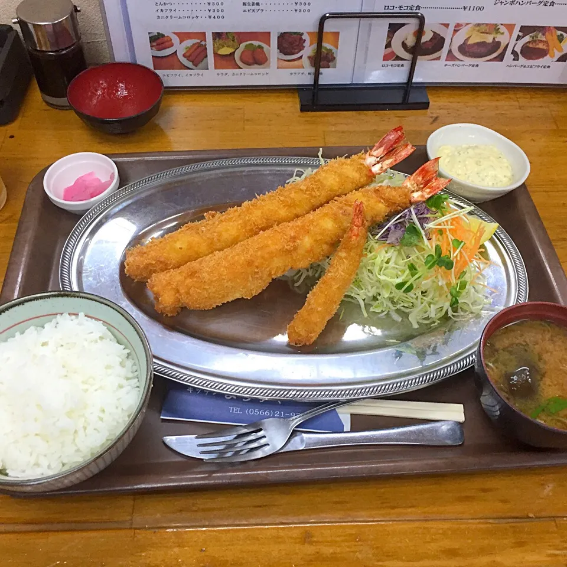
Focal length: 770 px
the shredded cabbage at (x=409, y=273) depth ... 0.62 m
range the silver fork at (x=256, y=436) to the fried shrimp at (x=282, y=246) ... 0.15 m
viewer distance to the fried shrimp at (x=282, y=246) ... 0.60 m
depth of the silver fork at (x=256, y=436) ... 0.53 m
